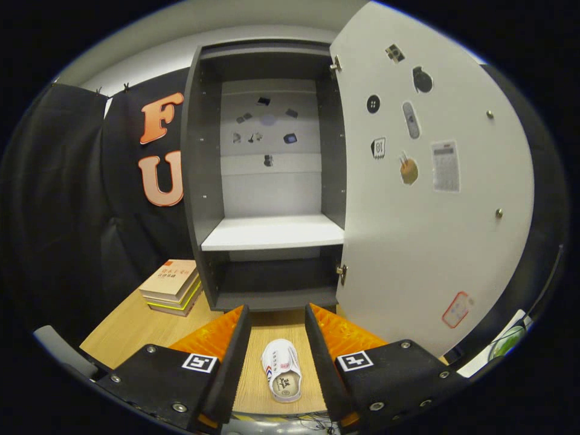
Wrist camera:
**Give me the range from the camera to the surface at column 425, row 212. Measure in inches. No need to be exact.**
Looks like 7 in.

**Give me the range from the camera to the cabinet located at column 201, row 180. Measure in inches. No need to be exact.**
Looks like 17 in.

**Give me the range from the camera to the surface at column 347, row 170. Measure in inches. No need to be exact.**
Looks like 15 in.

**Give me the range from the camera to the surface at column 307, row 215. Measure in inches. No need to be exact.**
Looks like 25 in.

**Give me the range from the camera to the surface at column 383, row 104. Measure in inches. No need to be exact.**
Looks like 8 in.

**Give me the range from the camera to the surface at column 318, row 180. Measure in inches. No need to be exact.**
Looks like 26 in.

